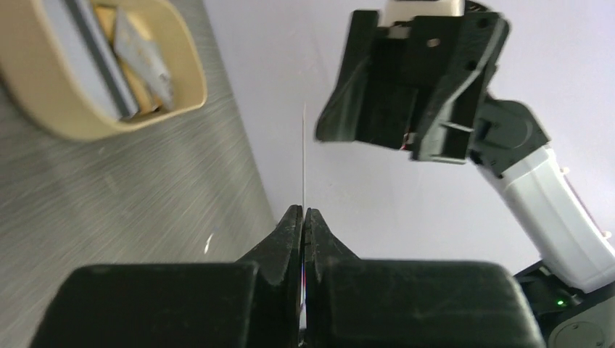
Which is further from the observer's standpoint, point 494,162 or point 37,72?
point 494,162

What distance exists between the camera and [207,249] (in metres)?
0.354

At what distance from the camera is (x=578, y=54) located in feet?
1.776

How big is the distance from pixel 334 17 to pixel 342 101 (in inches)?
15.90

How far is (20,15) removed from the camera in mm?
156

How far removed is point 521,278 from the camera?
0.407 metres

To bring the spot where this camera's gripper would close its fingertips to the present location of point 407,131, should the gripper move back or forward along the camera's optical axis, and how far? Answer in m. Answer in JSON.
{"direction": "forward", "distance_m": 0.092}

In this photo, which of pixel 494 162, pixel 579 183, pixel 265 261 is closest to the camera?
pixel 265 261

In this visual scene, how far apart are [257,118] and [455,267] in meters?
0.606

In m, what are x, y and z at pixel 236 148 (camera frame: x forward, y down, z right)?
(0.529, -0.046, -0.119)

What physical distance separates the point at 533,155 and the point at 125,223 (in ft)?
1.221

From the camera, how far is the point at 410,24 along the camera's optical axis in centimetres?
23.4

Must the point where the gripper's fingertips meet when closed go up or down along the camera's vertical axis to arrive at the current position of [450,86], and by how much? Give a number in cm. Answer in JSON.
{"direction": "up", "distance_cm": 7.3}

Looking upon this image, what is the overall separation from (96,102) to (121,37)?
0.080 meters

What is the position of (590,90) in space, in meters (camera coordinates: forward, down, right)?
(0.560, -0.154, 0.512)

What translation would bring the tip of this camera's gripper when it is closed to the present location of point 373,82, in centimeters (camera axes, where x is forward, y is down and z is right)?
(9.8, -9.2, 5.4)

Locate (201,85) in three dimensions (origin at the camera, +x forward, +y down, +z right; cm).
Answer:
(33.7, -9.8, -11.4)

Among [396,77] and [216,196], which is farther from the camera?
[216,196]

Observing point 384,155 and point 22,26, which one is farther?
point 384,155

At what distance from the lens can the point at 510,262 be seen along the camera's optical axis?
2.293ft

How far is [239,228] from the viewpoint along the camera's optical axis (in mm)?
464

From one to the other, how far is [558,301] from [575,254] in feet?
0.204

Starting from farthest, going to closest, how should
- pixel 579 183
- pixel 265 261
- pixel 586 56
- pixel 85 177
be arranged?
pixel 579 183 > pixel 586 56 > pixel 85 177 > pixel 265 261

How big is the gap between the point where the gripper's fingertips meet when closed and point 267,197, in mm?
499

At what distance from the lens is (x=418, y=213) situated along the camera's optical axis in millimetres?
675

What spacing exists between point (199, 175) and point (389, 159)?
395 mm

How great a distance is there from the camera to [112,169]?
0.239 m
